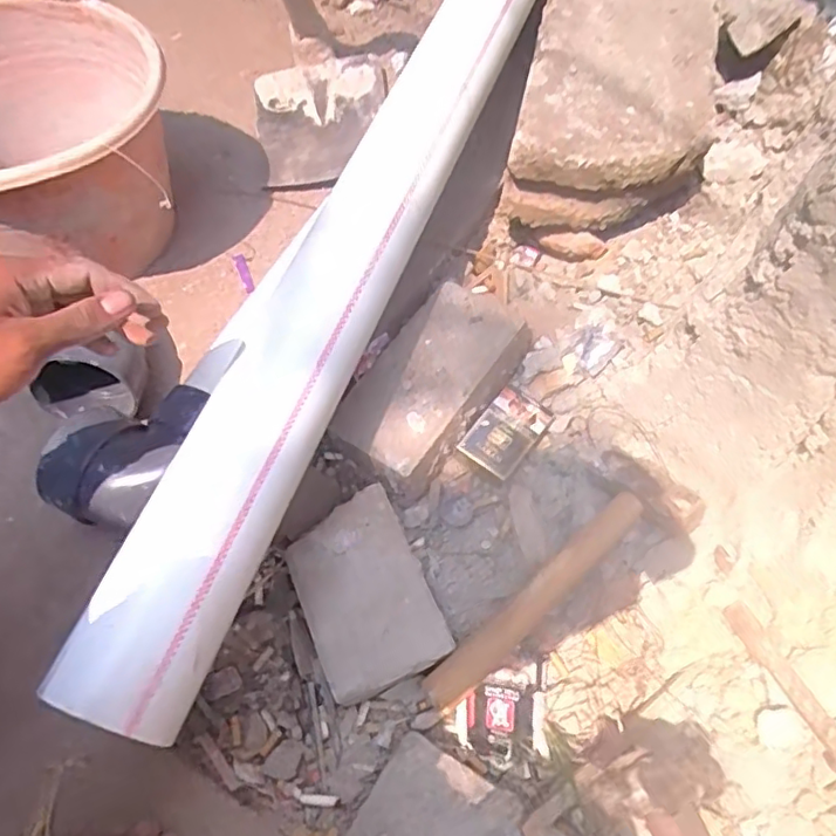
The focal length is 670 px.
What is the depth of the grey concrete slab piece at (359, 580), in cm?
57.6
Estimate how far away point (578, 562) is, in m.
0.529
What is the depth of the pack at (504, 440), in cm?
65.6
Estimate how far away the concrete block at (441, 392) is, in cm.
65.6
